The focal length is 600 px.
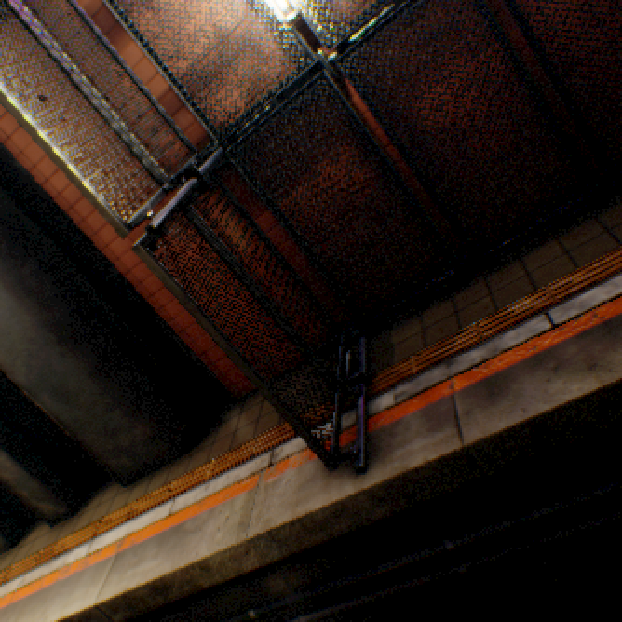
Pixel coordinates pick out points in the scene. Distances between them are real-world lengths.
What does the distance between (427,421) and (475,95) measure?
292 centimetres

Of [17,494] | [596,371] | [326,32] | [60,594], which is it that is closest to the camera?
[596,371]

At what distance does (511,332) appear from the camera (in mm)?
5025

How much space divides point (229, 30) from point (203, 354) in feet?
11.7

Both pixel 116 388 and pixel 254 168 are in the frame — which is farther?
pixel 116 388

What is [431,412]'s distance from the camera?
4.85 meters

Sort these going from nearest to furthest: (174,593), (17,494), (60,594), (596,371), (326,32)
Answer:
1. (596,371)
2. (326,32)
3. (174,593)
4. (60,594)
5. (17,494)

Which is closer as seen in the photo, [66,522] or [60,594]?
[60,594]

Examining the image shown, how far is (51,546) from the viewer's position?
7445mm

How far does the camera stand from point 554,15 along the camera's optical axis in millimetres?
5199

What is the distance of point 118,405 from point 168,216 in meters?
3.48

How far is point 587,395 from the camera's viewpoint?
4.06 metres

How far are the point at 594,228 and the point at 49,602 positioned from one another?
6.69 metres

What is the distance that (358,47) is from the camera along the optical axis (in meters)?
5.15

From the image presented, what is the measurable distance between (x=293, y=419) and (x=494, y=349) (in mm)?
1716

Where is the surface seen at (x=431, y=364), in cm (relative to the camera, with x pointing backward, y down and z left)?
(-535, 46, -101)

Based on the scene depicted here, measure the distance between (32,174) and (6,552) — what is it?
574 cm

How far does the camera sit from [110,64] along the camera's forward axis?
18.3 feet

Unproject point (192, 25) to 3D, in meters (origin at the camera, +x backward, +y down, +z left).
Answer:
(-5.38, -2.62, 1.10)

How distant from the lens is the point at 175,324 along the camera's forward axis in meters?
6.92

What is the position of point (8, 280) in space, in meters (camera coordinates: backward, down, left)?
(-6.15, -0.34, 3.31)

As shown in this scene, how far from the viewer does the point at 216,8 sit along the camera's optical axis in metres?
5.30

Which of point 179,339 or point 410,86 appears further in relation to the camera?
point 179,339
